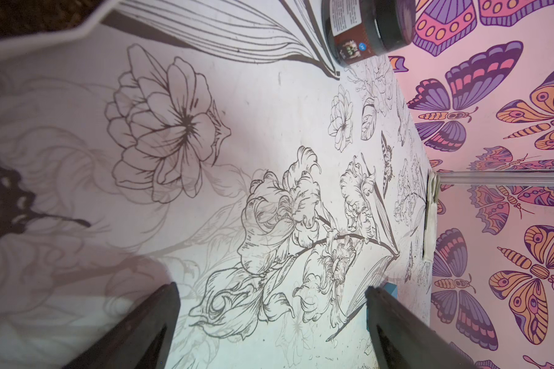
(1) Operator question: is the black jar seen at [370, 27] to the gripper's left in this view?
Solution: No.
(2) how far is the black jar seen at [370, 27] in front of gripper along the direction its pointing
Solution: Close to 139 mm.
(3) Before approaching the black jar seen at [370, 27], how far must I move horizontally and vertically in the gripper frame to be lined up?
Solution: Move the gripper 76 mm right and 117 mm up.
